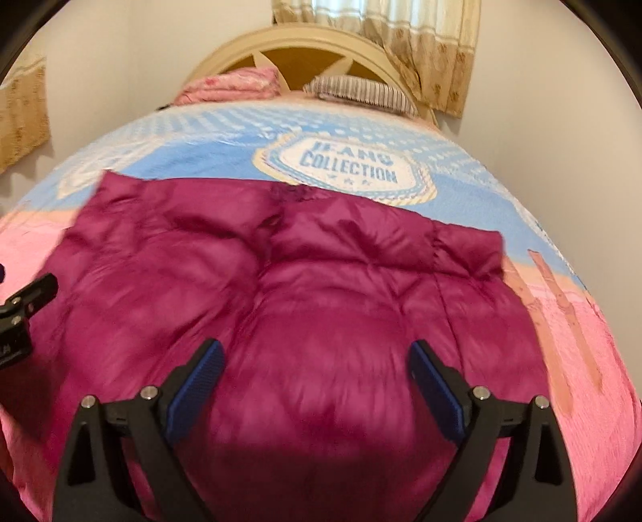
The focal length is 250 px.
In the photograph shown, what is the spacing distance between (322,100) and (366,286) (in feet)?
4.327

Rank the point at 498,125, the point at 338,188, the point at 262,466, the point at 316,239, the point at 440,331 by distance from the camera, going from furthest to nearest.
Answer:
the point at 498,125 → the point at 338,188 → the point at 316,239 → the point at 440,331 → the point at 262,466

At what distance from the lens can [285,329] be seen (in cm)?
12.4

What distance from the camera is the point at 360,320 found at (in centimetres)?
13.2

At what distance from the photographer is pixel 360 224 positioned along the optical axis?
17.4 centimetres

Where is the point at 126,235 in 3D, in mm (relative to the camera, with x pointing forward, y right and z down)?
(172, -168, -36)

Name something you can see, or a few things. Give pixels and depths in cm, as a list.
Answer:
- magenta puffer jacket (321, 281): 15.6 cm

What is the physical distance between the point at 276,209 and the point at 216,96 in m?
1.241

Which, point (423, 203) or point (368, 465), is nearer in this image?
point (368, 465)

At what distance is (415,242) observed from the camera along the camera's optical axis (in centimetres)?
17.6

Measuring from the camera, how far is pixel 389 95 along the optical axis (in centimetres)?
102.2

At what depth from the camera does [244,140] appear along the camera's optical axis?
1.470ft

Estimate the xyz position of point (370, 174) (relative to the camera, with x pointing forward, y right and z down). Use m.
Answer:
(0.387, 0.094, -0.170)

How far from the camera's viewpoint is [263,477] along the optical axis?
0.229ft

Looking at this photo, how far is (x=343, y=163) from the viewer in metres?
0.401

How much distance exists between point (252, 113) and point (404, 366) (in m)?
0.864

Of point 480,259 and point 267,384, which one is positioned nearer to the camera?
point 267,384

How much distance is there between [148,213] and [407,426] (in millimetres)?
250
